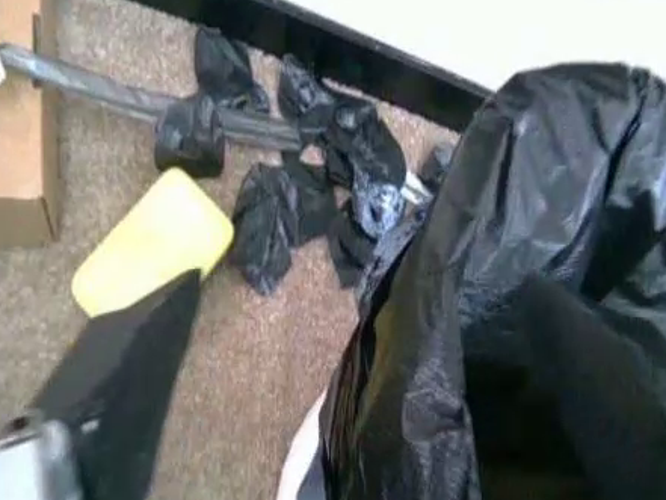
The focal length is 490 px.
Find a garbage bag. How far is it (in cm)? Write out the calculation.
Position in the image: (222, 62)
Endpoints: (198, 85), (249, 63)
Apparent size = √((249 - 198)² + (85 - 63)²) = 56 px
Actual size ≈ 5.3 cm
Depth = focal length × actual size / apparent size = 490 × 5.3 / 56 = 46.4 cm
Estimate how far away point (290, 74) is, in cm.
47.8
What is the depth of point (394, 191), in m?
0.49
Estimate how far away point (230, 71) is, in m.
0.46
